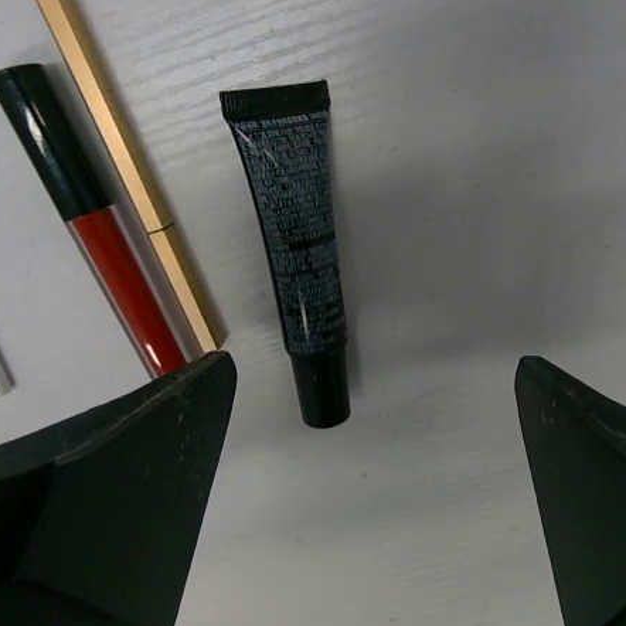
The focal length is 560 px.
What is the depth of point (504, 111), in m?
0.15
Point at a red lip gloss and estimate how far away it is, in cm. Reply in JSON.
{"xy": [104, 244], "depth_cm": 14.9}
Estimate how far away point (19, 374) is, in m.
0.17
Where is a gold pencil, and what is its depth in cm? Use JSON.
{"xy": [118, 152], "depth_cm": 14.5}
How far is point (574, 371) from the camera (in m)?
0.18
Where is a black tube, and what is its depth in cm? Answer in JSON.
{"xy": [295, 258], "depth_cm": 14.3}
